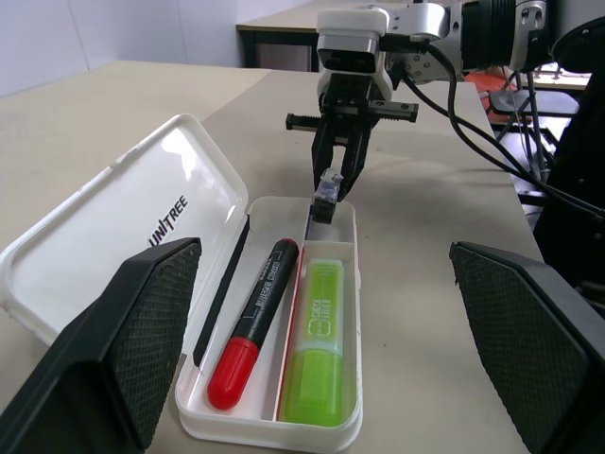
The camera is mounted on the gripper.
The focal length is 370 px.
Q: Distance from camera: which is greater, the red marker at (256, 323) or the spot at pixel (325, 414)?
A: The red marker at (256, 323), by depth.
Q: How do the spot at pixel (138, 145) and the spot at pixel (432, 61) compare, which is closer to the camera?
A: Pretty sure it's the spot at pixel (138, 145).
Q: camera to the green marker at (321, 345) distance pls
Round it.
A: Maybe 8 inches.
Q: From this vantage point, how far off is the spot at pixel (164, 261)? Round it.
A: It's about 3 inches away.
Q: What's the camera depth reading for the spot at pixel (430, 62)? Round it.
A: That's 13 inches.
Q: Ranking the spot at pixel (210, 161) and the spot at pixel (98, 315) by distance from the camera, which comes out farther?
A: The spot at pixel (210, 161).
